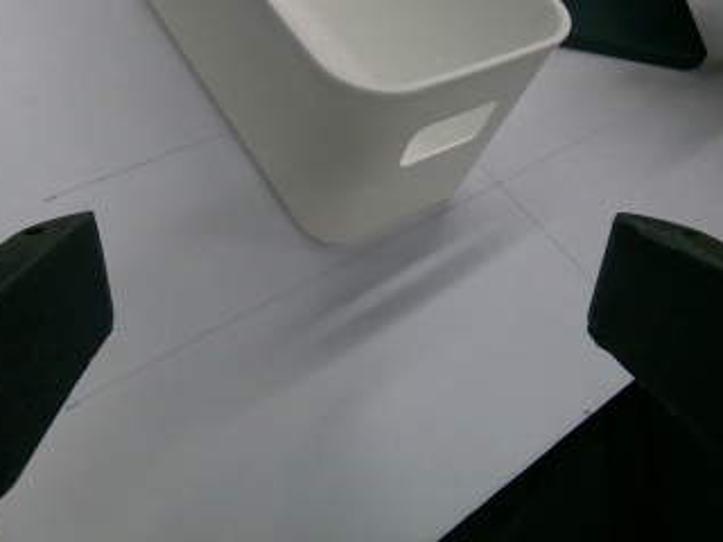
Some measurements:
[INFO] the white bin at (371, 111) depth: 143 mm.
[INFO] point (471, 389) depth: 201 mm.
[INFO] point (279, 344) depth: 194 mm.
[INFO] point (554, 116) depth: 294 mm.
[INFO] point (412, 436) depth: 186 mm.
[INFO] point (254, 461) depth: 171 mm.
